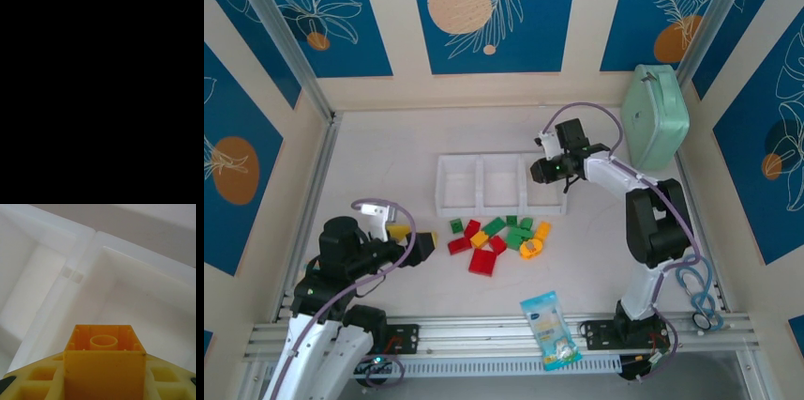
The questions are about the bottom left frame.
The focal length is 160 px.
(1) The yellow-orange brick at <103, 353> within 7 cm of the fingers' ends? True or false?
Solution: true
